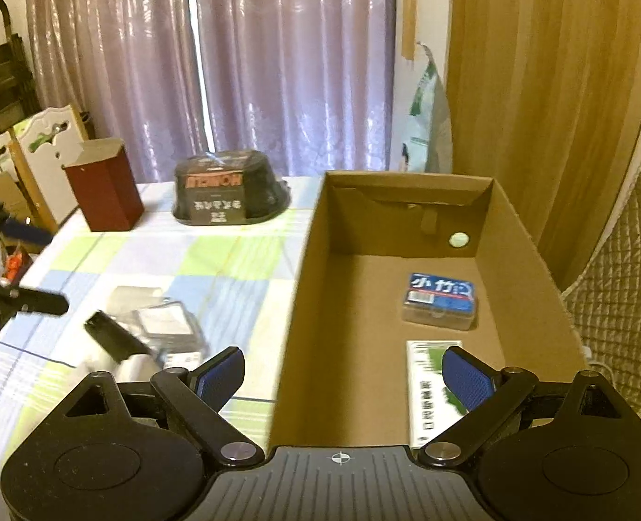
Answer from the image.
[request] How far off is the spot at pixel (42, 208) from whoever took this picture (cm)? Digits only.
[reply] 91.0
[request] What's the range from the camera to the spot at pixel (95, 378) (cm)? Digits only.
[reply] 7.4
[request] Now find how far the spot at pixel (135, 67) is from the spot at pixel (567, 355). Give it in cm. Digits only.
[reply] 172.7
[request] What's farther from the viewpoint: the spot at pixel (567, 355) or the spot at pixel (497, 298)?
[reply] spot at pixel (497, 298)
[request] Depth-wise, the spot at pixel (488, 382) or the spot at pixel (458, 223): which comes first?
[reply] spot at pixel (488, 382)
